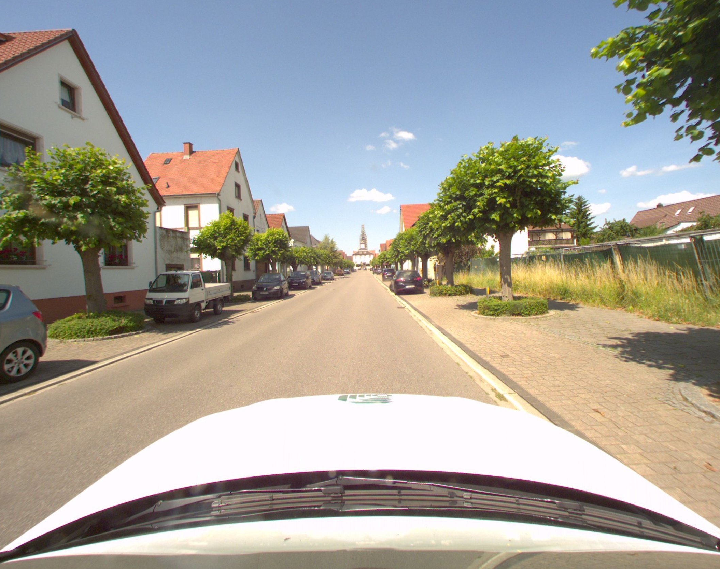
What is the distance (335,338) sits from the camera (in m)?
7.49

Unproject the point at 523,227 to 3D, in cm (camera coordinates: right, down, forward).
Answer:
(503, -174, 1009)

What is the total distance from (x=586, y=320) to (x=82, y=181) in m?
12.7

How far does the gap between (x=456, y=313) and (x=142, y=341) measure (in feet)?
29.2

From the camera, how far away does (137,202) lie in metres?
8.59

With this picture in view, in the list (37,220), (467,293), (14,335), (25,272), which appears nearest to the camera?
(14,335)

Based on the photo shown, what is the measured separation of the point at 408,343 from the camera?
22.9ft

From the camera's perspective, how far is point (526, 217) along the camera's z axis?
9143mm

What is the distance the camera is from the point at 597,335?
6523mm

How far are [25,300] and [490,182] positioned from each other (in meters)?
10.1

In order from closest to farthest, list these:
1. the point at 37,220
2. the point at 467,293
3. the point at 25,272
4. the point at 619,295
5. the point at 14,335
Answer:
the point at 14,335 → the point at 37,220 → the point at 619,295 → the point at 25,272 → the point at 467,293

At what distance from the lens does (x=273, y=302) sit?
697 inches

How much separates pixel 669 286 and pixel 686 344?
402 centimetres

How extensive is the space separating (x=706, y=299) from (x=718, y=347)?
3.58m

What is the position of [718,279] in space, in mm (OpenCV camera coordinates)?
(8313, -127, 7668)

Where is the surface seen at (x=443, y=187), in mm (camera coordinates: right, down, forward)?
(2497, -2888, 9796)

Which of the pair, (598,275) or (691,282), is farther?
(598,275)

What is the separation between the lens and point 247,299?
18150mm

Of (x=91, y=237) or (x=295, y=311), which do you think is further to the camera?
(x=295, y=311)

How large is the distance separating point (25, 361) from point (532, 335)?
9153mm

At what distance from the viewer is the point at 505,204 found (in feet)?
28.0

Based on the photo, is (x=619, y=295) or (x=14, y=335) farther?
(x=619, y=295)

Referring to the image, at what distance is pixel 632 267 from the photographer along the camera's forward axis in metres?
9.40
